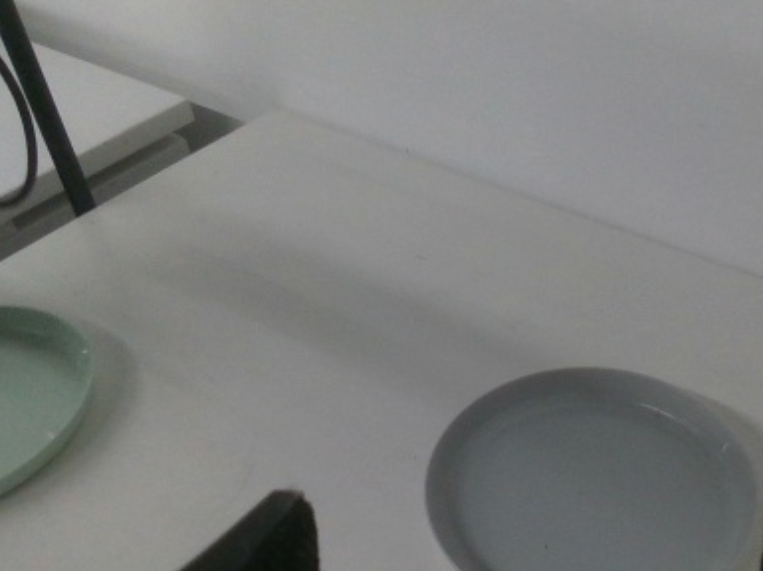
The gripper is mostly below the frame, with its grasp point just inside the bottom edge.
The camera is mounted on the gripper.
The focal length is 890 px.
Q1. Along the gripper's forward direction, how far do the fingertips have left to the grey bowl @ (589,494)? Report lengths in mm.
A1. 345

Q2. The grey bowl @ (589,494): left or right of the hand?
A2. right

